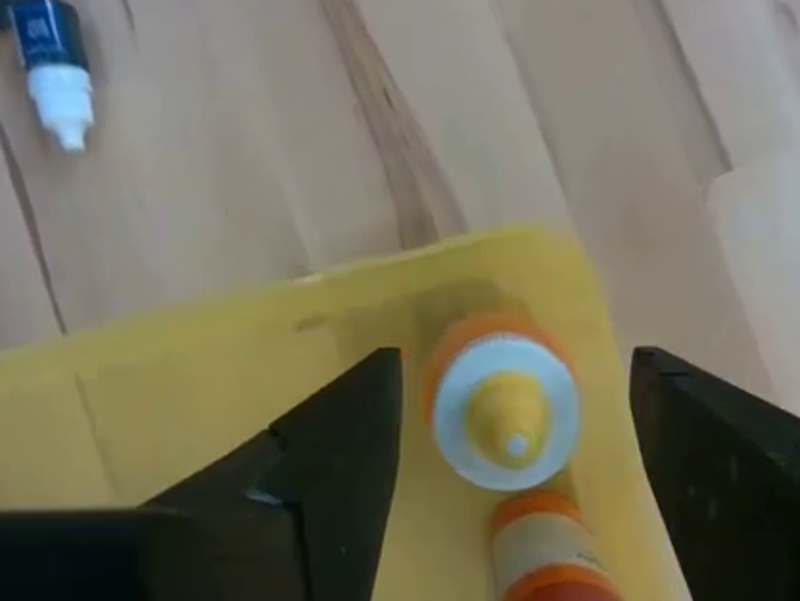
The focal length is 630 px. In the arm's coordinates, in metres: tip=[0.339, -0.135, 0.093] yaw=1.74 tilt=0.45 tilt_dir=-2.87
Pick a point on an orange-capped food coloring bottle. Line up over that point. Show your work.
Orange-capped food coloring bottle: pixel (557, 588)
Going straight down, the gripper lands at: (531, 380)
Gap right in the picture: about 0.006 m
Gap up in the picture: about -0.047 m
Picture right, in the arm's axes = (cos(yaw), sin(yaw)) = (cos(1.74), sin(1.74)) = (-0.168, 0.986)
Picture up, in the arm's axes = (-sin(yaw), cos(yaw)) = (-0.986, -0.168)
Move = gap right * picture right + gap up * picture up = 0.006 * (-0.168, 0.986) + (-0.047) * (-0.986, -0.168) = (0.045, 0.014) m
New position = tip + move = (0.339, -0.135) + (0.045, 0.014) = (0.384, -0.121) m
Distance to move = sqrt(0.045^2 + 0.014^2) = 0.047 m
Lined up before moving (within 0.02 m)? 0.047 >= 0.02, so no
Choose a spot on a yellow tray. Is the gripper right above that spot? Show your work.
Yellow tray: pixel (75, 421)
Going straight down, the gripper lands at: (531, 380)
Gap right in the picture: about -0.148 m
Gap up in the picture: about -0.023 m
Picture right, in the arm's axes = (cos(yaw), sin(yaw)) = (cos(1.74), sin(1.74)) = (-0.168, 0.986)
Picture up, in the arm's axes = (-sin(yaw), cos(yaw)) = (-0.986, -0.168)
Move = gap right * picture right + gap up * picture up = -0.148 * (-0.168, 0.986) + (-0.023) * (-0.986, -0.168) = (0.048, -0.142) m
New position = tip + move = (0.339, -0.135) + (0.048, -0.142) = (0.387, -0.277) m
Distance to move = sqrt(0.048^2 + (-0.142)^2) = 0.150 m
Lined up (within 0.02 m)? 0.150 >= 0.02, so no
